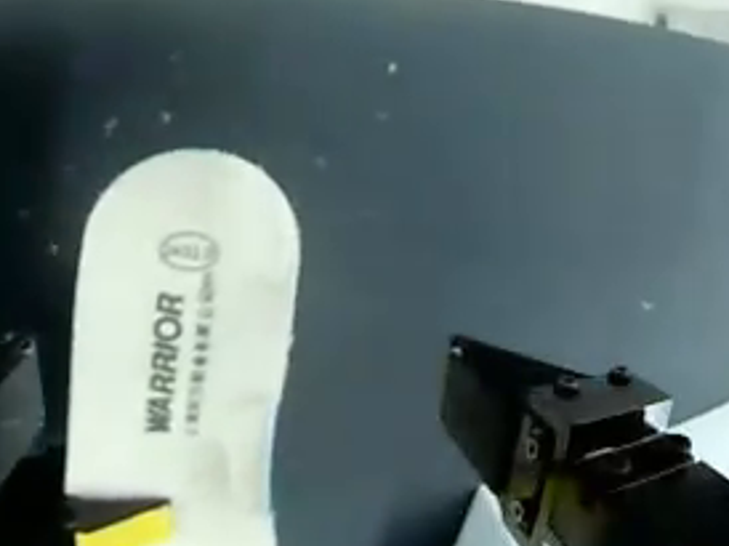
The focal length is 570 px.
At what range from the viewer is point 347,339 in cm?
36.1

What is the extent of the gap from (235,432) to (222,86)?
0.584ft

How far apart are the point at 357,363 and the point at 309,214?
11.2 centimetres

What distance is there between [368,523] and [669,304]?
31.1cm

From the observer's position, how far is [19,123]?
0.819ft

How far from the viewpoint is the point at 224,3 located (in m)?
0.254

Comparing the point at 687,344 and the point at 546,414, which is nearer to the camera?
the point at 546,414

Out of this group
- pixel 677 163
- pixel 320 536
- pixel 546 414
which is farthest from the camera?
pixel 320 536

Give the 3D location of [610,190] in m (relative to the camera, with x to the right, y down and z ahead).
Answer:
(0.176, -0.049, 0.370)

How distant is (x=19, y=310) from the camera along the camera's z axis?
0.296m

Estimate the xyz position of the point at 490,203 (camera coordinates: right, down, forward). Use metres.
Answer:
(0.080, -0.040, 0.345)

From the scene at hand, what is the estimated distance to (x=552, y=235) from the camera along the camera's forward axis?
37.0 cm

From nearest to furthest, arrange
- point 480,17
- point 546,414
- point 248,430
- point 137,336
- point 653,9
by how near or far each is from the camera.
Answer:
point 546,414, point 137,336, point 248,430, point 480,17, point 653,9

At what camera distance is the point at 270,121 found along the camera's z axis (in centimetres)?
28.6

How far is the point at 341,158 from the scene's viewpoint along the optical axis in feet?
1.004

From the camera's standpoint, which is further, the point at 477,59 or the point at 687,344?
the point at 687,344

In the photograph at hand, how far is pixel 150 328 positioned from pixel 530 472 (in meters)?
0.119

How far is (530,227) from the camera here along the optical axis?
0.362 metres

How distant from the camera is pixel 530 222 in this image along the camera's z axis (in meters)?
0.360

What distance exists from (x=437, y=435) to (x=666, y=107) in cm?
29.2

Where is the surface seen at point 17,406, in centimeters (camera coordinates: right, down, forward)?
(-6.0, 2.7, 8.6)

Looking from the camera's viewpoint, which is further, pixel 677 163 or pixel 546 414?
pixel 677 163

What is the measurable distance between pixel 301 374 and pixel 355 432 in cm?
7.1
